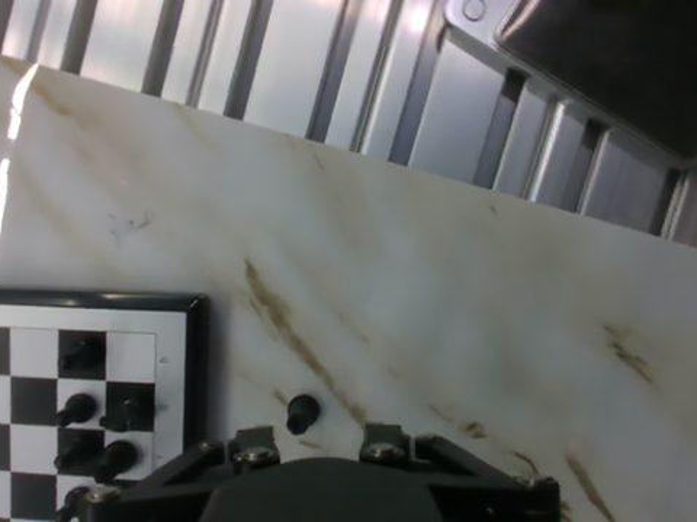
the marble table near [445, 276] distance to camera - 0.302 meters.
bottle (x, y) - Not found.
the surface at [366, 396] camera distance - 0.307 meters.
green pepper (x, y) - Not visible.
